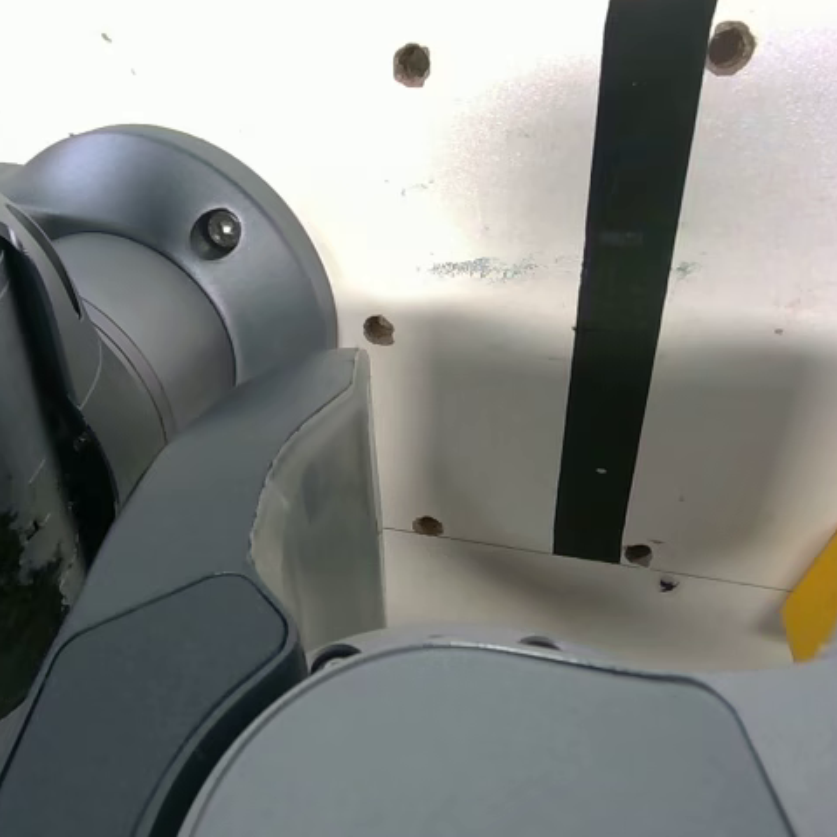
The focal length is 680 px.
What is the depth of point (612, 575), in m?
0.212
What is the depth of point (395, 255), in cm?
17.6
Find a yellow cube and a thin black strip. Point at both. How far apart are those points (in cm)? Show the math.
Yellow cube: pixel (830, 584), depth ≈ 17.9 cm
Thin black strip: pixel (631, 278), depth ≈ 16.2 cm
Offset across the image ≈ 9.8 cm
Depth offset = 17.9 − 16.2 = 1.7 cm
Distance = √(offset across the image² + depth offset²) = √(9.8² + 1.7²) = 9.9 cm
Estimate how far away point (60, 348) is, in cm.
11.6
